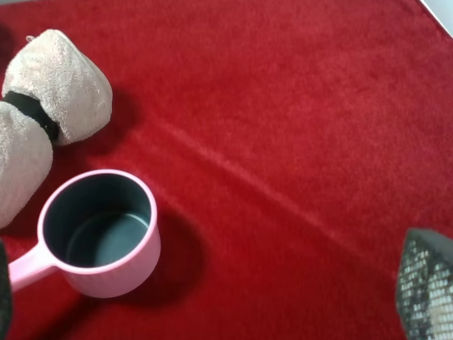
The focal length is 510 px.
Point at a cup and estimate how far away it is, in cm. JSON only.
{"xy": [97, 227], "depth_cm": 42.0}
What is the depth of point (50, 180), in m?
0.46
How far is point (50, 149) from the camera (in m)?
0.43
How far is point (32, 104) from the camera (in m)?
0.43
